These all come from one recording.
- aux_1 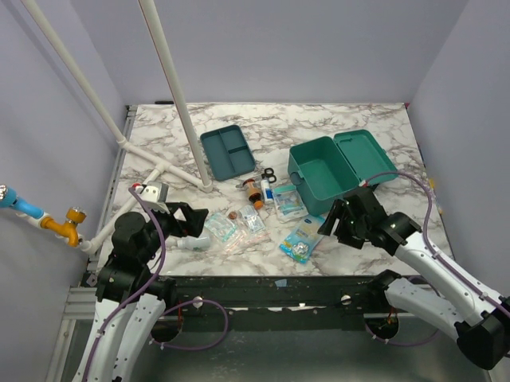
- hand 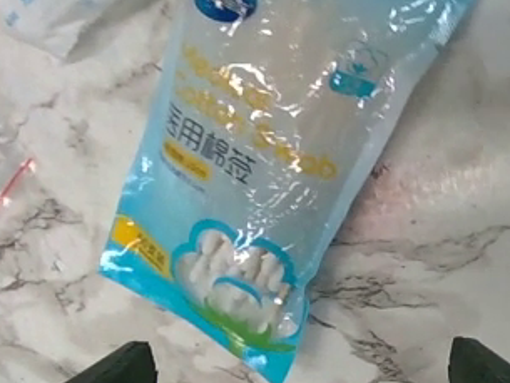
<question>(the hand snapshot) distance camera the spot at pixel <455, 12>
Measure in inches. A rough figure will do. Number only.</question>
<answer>7</answer>
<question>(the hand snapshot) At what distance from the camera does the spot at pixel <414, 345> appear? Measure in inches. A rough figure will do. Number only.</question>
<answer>9</answer>
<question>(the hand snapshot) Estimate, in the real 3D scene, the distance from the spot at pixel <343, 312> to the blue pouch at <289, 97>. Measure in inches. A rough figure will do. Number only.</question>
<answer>3</answer>
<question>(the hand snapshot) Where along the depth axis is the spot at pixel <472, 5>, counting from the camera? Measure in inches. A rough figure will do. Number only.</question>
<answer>8</answer>
